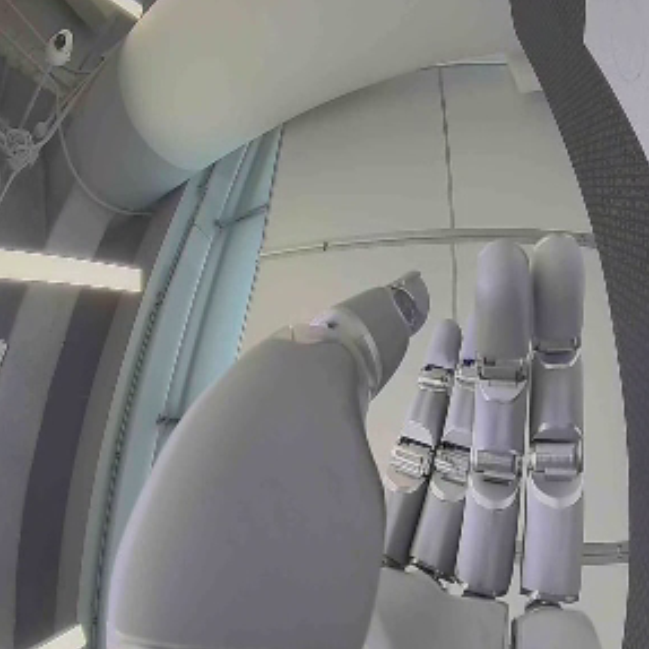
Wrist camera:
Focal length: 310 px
Question: Tell me the distance from the camera to the point at column 114, row 326.
Answer: around 1.80 meters

Question: Tell me the distance from the camera to the point at column 188, row 283.
Answer: around 2.11 meters

Question: Tell me the distance from the camera to the point at column 236, row 114.
Answer: around 1.26 meters

Question: Tell me the distance from the camera to the point at column 437, row 182.
Answer: around 1.15 meters

Question: Tell me the distance from the camera to the point at column 188, row 175.
Answer: around 1.65 meters

Question: Tell me the distance from the camera to the point at column 435, row 252.
Answer: around 1.06 meters

Question: What's the distance between the point at column 236, row 114 and the point at column 188, row 283?
Answer: around 1.15 meters

Question: Range to the point at column 229, row 227?
Answer: around 2.27 meters

